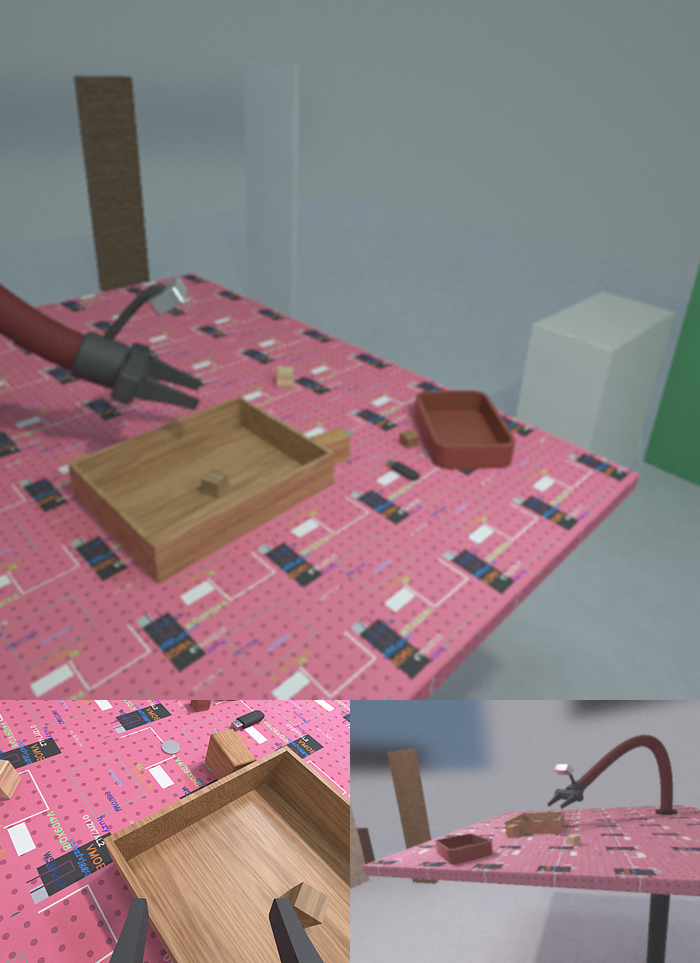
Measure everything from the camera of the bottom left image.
Identify whichever of the coin at 170,747 and the bin at 262,855 lies farther from the camera.
the coin
Identify whichever of the plug at 247,720 and the block at 308,904 lies farther from the camera.
the plug
Identify whichever of the spot at pixel 27,891 and the spot at pixel 42,793 lies farther from the camera.
the spot at pixel 42,793
